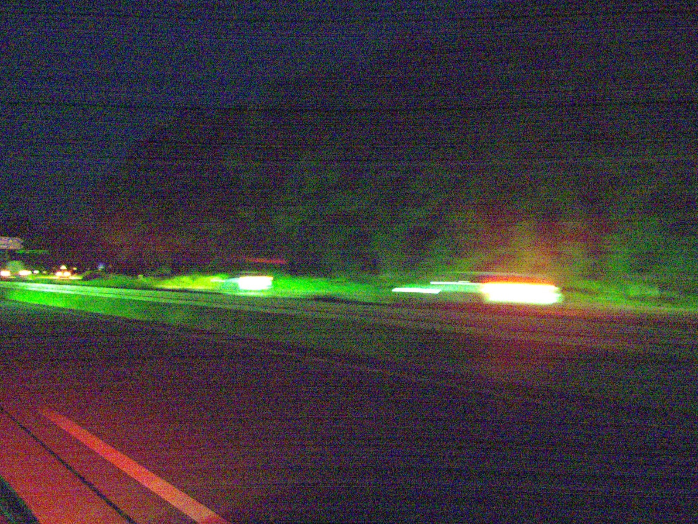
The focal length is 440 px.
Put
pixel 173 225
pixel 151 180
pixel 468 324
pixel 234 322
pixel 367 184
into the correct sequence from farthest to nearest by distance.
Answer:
pixel 173 225 > pixel 151 180 > pixel 367 184 > pixel 234 322 > pixel 468 324

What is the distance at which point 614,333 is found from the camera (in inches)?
205

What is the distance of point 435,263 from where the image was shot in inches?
1122

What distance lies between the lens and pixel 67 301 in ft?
52.6

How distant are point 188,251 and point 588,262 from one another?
43.1 meters

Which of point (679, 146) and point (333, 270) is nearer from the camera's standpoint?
point (679, 146)

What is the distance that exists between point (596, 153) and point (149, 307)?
19210 mm

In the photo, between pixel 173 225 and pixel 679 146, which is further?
pixel 173 225

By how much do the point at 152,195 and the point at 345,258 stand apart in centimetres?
2635

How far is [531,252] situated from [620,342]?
839 inches

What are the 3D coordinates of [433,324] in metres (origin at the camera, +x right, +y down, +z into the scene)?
(1.26, 0.90, 6.56)

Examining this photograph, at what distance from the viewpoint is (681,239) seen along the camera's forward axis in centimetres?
2167

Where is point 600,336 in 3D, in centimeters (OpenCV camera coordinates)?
(297, 86, 526)

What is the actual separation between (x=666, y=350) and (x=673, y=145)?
15080 millimetres

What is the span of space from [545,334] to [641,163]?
1805cm

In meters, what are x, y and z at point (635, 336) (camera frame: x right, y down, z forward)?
(3.26, 0.82, 5.07)

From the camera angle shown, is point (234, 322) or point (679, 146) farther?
point (679, 146)

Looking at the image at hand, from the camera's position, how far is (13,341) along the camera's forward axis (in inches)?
334

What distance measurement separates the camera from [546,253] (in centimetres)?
2600

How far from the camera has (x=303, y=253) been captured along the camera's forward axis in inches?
1369

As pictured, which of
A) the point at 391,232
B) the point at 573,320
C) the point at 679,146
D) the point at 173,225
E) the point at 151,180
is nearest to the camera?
the point at 573,320

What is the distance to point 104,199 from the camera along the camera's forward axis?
55975 millimetres

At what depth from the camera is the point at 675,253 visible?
21179 mm
